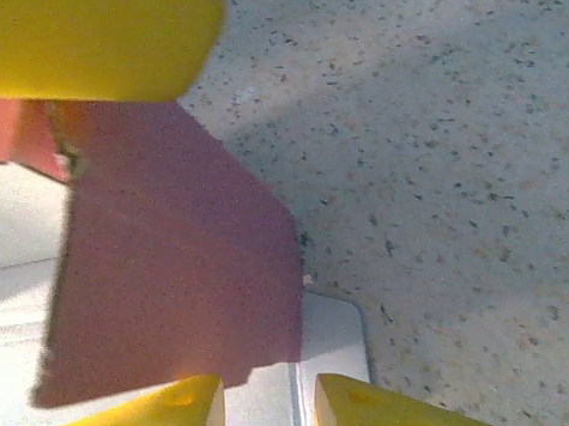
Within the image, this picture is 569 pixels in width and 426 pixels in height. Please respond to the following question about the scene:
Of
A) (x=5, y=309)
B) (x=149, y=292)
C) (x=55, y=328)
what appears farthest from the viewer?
(x=5, y=309)

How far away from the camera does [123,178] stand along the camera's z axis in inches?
2.68

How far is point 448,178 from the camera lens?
170 mm

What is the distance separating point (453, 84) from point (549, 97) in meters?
0.03

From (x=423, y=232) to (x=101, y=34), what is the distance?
139mm

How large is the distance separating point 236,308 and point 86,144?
0.07 metres

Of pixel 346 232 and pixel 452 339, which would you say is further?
pixel 346 232

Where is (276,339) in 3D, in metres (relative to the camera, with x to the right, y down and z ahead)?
(-0.003, 0.040, 0.148)

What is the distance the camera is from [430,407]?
74mm

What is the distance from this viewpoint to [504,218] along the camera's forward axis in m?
0.16

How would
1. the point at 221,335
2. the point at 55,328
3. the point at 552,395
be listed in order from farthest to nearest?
1. the point at 552,395
2. the point at 221,335
3. the point at 55,328

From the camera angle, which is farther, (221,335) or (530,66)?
(530,66)

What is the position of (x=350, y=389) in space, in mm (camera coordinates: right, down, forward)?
(11, 31, 81)

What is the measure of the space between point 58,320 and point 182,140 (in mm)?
44

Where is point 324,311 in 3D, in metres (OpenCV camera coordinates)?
(0.014, 0.035, 0.168)

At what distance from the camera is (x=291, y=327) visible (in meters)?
0.16

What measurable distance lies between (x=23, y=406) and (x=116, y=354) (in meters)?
0.16

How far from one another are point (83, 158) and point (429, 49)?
16.3 centimetres

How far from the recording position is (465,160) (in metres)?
0.17

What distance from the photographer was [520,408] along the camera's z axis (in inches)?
5.60

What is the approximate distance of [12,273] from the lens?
216 millimetres

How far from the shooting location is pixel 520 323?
0.15 meters

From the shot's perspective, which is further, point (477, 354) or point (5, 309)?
point (5, 309)
